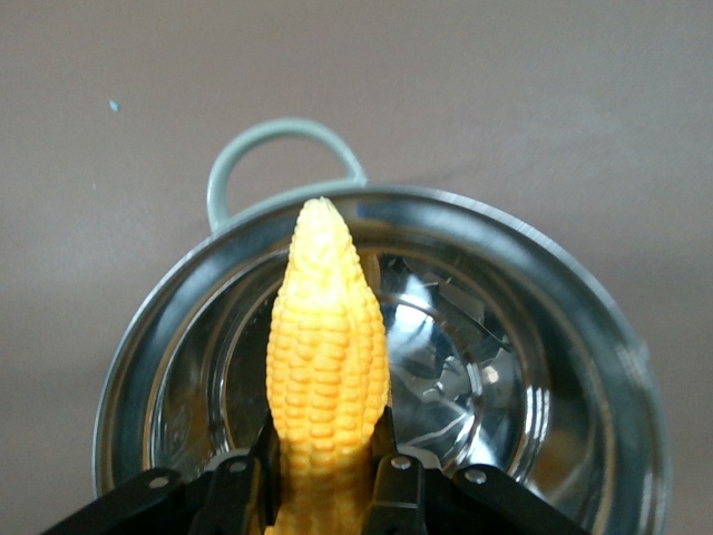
Q: Is point 58,142 less than 51 cm out from the lens?
A: yep
Q: Depth to point 260,115, please. Use centimeters. Number only.
A: 30.0
Q: From the camera, how far is point 568,126, in centimeters? Number only.
A: 29.1
Q: What's the z-distance of point 624,269 from the camera, in centimeters? Number only.
A: 29.3
Q: How far does point 60,262 lie from the point of view of this shot, in centimeters? Number only.
A: 31.2
Q: Give the depth of point 111,44 relative to the camera. Use centimeters. Number only.
A: 30.4
Q: If I drew a straight line from point 568,126 to point 60,262, how long would it be, in centimeters? Number only.
A: 37.3
